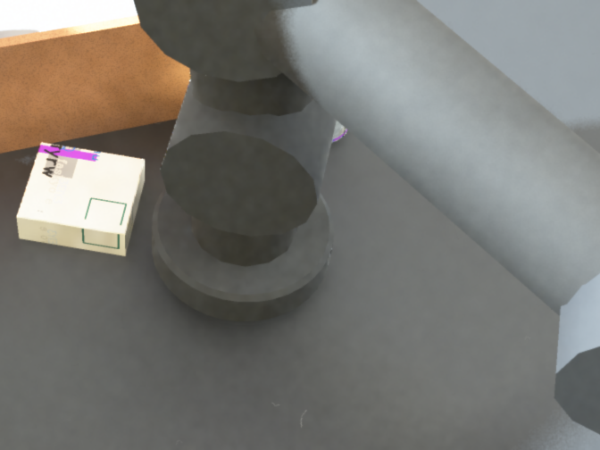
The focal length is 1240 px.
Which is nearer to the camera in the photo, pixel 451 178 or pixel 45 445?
pixel 451 178

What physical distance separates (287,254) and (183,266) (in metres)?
0.079

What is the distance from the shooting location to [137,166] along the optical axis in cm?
97.7

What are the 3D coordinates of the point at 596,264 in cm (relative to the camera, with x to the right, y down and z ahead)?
(15.4, 2.1, 64.9)

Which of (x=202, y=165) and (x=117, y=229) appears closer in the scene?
(x=202, y=165)

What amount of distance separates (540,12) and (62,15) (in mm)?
445

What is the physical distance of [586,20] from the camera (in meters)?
1.177

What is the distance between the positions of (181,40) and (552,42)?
0.529 metres

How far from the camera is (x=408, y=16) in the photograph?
0.686 meters

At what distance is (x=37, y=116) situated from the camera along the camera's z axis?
3.241 ft

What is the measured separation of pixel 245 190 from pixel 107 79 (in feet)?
0.712

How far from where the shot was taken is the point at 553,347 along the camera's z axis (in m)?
0.954

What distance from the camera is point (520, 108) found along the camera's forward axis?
26.45 inches

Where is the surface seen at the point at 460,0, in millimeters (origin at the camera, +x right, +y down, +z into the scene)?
(151, -212, 1175)

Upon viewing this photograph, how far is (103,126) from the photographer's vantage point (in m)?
1.025

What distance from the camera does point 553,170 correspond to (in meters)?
0.657

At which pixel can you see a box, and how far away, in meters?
[81, 199], 0.952 meters
